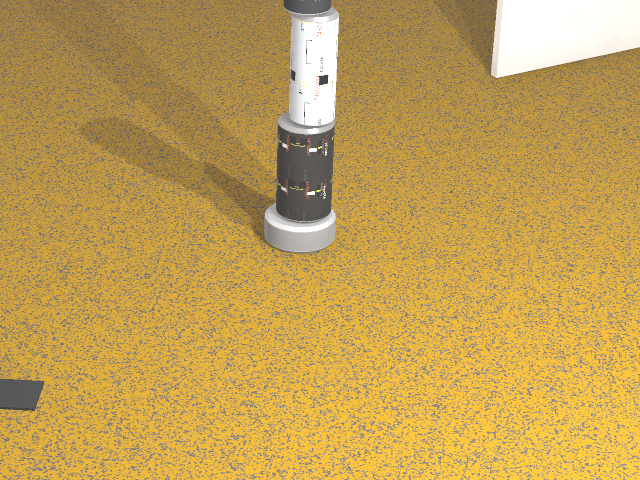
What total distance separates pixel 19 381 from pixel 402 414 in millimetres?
391

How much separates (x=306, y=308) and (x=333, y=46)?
29.5 cm

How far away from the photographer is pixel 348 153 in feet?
7.067

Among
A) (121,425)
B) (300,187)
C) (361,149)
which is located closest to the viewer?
(121,425)

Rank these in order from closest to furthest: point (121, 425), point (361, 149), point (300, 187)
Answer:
point (121, 425) < point (300, 187) < point (361, 149)

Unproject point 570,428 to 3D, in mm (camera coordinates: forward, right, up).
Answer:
(1601, 250, -188)

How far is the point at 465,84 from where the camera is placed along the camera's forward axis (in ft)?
7.811

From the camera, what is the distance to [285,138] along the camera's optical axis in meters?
1.850

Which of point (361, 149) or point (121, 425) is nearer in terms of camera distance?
point (121, 425)

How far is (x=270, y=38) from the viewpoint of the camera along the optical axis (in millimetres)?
2520

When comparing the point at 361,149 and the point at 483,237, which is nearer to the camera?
the point at 483,237

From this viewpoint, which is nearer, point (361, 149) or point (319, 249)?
point (319, 249)

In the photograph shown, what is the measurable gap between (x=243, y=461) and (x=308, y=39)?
1.661ft

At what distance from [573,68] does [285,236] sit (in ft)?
2.462

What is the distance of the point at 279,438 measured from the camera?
1569 millimetres

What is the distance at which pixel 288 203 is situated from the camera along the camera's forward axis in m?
1.884

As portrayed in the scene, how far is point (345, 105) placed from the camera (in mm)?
2297

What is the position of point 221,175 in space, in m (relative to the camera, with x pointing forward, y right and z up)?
(2.082, -0.128, 0.084)

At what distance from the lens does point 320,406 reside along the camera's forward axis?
5.316 ft

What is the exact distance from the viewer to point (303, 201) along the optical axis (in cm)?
187.7

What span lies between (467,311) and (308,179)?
24.3 cm

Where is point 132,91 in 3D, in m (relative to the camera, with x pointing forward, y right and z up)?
(2.315, -0.270, 0.214)

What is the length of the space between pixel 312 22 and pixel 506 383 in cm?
45.2
